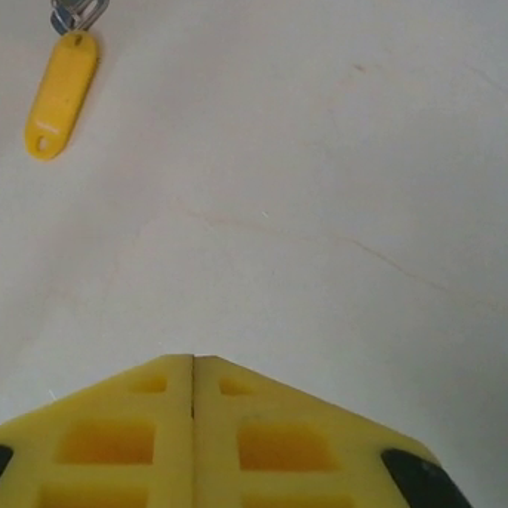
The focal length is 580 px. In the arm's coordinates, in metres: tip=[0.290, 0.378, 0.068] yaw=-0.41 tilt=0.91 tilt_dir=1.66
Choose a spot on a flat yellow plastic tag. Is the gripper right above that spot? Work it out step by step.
Flat yellow plastic tag: pixel (59, 98)
Spot straight below the gripper: (319, 376)
Gap right in the image ≈ -0.088 m
Gap up in the image ≈ 0.092 m
Image right, in the arm's axes = (cos(yaw), sin(yaw)) = (cos(-0.41), sin(-0.41)) = (0.917, -0.399)
Image up, in the arm's axes = (-sin(yaw), cos(yaw)) = (0.399, 0.917)
Move = gap right * image right + gap up * image up = -0.088 * (0.917, -0.399) + 0.092 * (0.399, 0.917) = (-0.044, 0.119) m
New position = tip + move = (0.290, 0.378) + (-0.044, 0.119) = (0.246, 0.497) m
Length of the move = sqrt((-0.044)^2 + 0.119^2) = 0.127 m
Lined up (within 0.02 m)? 0.127 >= 0.02, so no
